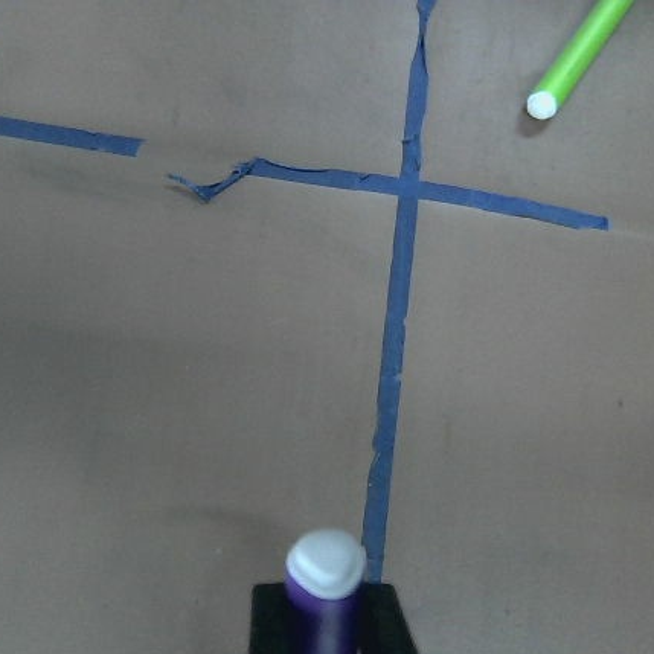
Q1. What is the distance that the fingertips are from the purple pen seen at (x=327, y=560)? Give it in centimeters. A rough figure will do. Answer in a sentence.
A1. From the fingertips, the distance to the purple pen seen at (x=327, y=560) comes to 3cm.

